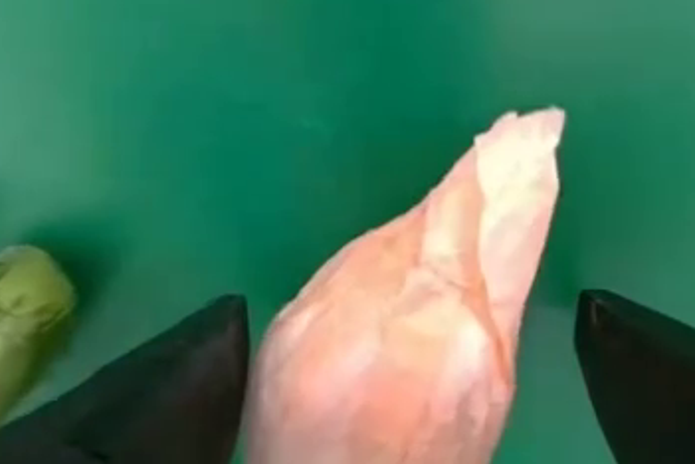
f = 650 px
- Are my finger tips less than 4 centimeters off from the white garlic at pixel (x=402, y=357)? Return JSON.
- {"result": true}
